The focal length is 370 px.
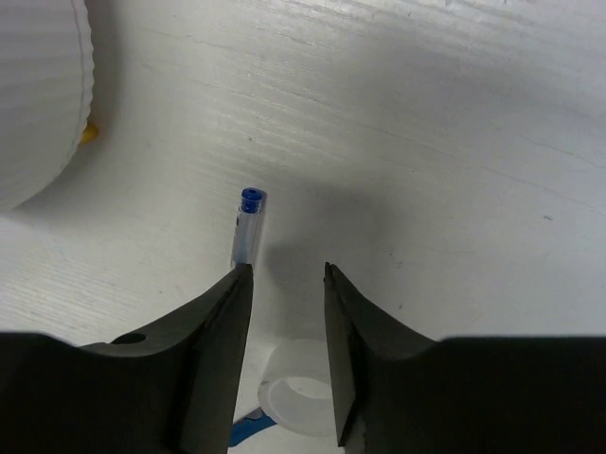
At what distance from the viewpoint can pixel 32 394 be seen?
3.5cm

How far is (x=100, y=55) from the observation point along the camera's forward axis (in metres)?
0.14

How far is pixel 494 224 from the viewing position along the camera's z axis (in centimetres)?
14.2

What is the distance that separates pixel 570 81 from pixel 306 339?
15.0 cm

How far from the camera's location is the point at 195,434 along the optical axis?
7.7cm

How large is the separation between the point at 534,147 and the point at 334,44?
0.08 meters

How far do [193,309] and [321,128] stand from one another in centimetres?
8.0

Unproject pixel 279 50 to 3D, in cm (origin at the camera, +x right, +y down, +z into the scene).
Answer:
(-0.8, -6.3, 12.7)

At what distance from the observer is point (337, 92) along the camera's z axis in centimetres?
13.0

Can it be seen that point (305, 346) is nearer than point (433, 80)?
No

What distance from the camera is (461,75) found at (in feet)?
0.40

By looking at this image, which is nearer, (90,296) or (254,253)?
(254,253)

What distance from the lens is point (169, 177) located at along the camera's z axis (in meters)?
0.16

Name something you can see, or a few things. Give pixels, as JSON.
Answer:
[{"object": "ring", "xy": [298, 398]}]

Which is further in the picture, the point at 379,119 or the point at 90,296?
the point at 90,296

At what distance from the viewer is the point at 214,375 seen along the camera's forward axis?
0.09 meters

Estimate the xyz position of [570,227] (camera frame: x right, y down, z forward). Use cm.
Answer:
(10.0, -0.2, 13.7)

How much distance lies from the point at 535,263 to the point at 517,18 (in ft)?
0.29
